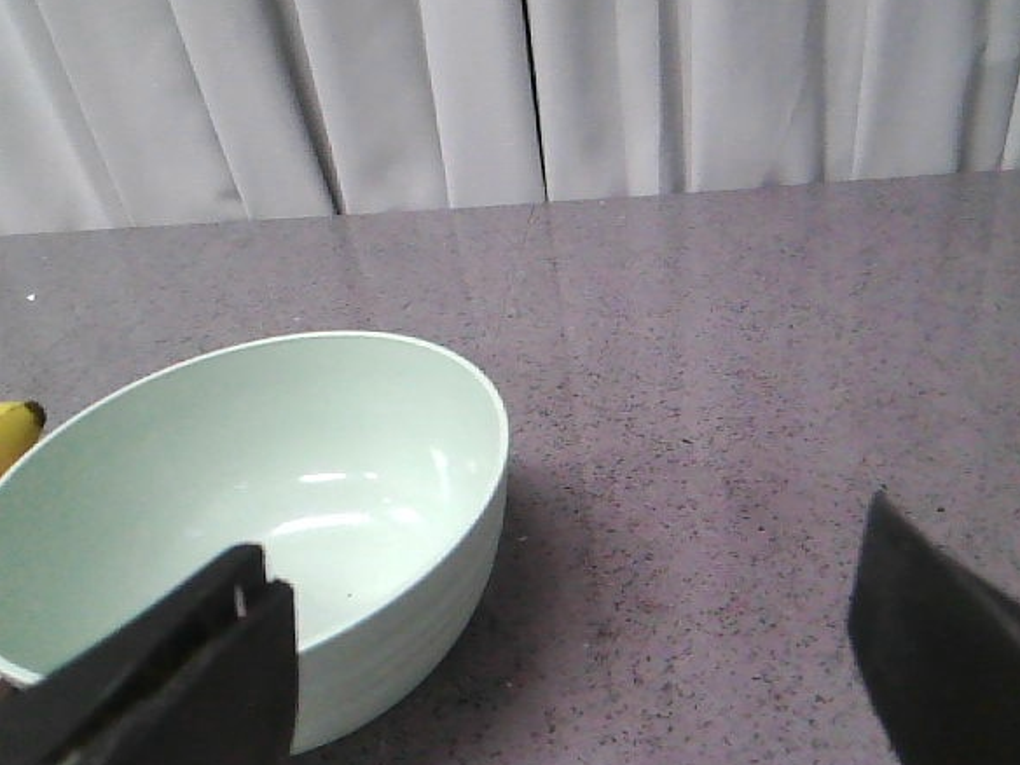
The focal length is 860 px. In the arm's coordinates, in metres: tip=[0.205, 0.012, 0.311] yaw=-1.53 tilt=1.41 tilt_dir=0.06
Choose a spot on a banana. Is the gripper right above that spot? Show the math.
Banana: at (21, 418)
Spot straight below the gripper: below the picture
Error right in the picture ~ -0.267 m
Error up in the picture ~ 0.251 m
Picture right, in the arm's axes = (cos(yaw), sin(yaw)) = (cos(-1.53), sin(-1.53)) = (0.041, -0.999)
Picture up, in the arm's axes = (-sin(yaw), cos(yaw)) = (0.999, 0.041)
Move = error right * picture right + error up * picture up = -0.267 * (0.041, -0.999) + 0.251 * (0.999, 0.041) = (0.240, 0.277) m
Goal = tip + move = (0.205, 0.012) + (0.240, 0.277) = (0.445, 0.289) m
Length of the move = sqrt(0.240**2 + 0.277**2) = 0.367 m
Lined up (within 0.02 m)? 0.367 >= 0.02, so no
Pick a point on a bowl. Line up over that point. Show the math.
Bowl: at (339, 451)
Spot straight below the gripper: below the picture
Error right in the picture ~ -0.128 m
Error up in the picture ~ 0.257 m
Picture right, in the arm's axes = (cos(yaw), sin(yaw)) = (cos(-1.53), sin(-1.53)) = (0.041, -0.999)
Picture up, in the arm's axes = (-sin(yaw), cos(yaw)) = (0.999, 0.041)
Move = error right * picture right + error up * picture up = -0.128 * (0.041, -0.999) + 0.257 * (0.999, 0.041) = (0.251, 0.138) m
Goal = tip + move = (0.205, 0.012) + (0.251, 0.138) = (0.456, 0.150) m
Length of the move = sqrt(0.251**2 + 0.138**2) = 0.286 m
Already lined up (within 0.02 m)? 0.286 >= 0.02, so no
